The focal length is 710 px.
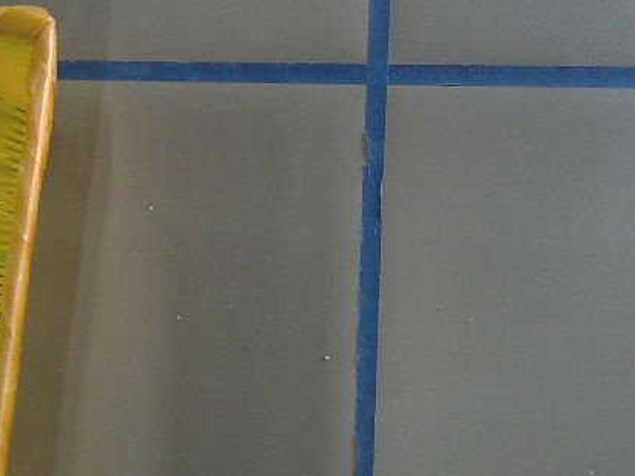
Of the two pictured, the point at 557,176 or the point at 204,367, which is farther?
the point at 204,367

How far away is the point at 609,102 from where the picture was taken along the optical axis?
331 millimetres

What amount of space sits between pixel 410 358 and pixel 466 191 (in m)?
0.086

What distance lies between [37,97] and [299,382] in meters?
0.182

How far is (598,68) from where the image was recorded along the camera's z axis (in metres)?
0.330

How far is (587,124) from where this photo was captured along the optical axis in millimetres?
333

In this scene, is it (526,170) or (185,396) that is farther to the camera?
(185,396)

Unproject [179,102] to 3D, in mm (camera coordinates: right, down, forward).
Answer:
(-70, -69, 359)

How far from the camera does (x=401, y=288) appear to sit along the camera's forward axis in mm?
352

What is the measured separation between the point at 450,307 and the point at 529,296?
0.124 feet

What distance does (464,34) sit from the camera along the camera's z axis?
13.28 inches

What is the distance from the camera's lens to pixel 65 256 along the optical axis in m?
0.372

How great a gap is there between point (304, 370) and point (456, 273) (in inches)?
3.54

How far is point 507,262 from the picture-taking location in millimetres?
344

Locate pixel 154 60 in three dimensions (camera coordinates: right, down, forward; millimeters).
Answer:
(-82, -90, 359)

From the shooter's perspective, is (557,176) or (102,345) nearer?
(557,176)

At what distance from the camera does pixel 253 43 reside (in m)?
0.351

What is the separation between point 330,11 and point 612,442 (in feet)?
0.817

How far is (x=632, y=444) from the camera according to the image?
1.125 ft

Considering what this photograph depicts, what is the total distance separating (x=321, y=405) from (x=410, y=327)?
0.060m

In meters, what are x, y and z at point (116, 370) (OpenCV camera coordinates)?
(-0.103, 0.067, 0.374)
